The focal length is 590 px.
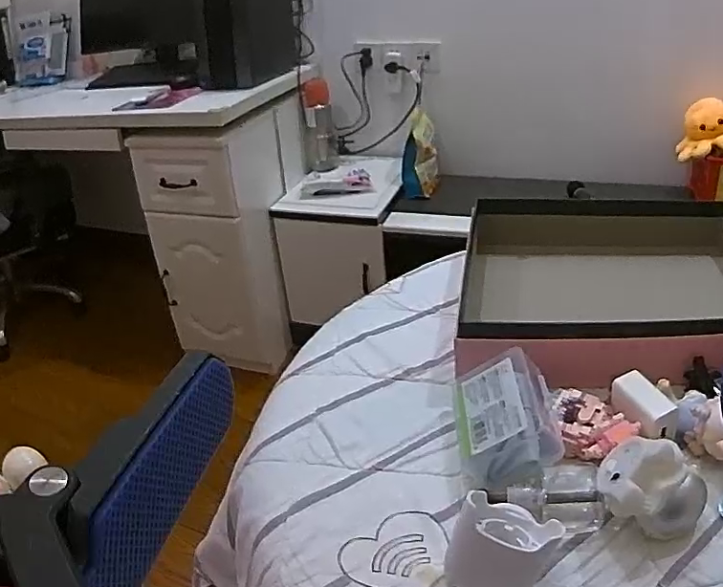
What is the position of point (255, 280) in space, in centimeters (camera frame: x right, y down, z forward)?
(-26.9, -2.7, 148.6)

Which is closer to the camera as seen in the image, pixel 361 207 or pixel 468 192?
pixel 361 207

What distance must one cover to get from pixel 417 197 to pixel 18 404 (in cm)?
132.0

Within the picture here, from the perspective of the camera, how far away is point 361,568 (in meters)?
0.314

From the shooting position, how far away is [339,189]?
4.954 ft

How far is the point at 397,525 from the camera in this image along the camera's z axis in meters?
0.338

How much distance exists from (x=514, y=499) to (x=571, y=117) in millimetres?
1392

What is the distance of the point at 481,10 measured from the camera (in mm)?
1419

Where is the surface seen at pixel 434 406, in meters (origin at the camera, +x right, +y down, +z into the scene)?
(0.051, 0.084, 0.428)

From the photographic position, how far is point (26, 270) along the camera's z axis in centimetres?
190.1

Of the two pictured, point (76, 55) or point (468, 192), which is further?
point (76, 55)

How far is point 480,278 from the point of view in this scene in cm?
56.9

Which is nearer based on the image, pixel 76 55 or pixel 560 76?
pixel 560 76

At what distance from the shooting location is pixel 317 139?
5.336ft

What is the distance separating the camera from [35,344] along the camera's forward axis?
5.787ft

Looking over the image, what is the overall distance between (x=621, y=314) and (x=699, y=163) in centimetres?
108.0

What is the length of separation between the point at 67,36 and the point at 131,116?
3.169ft
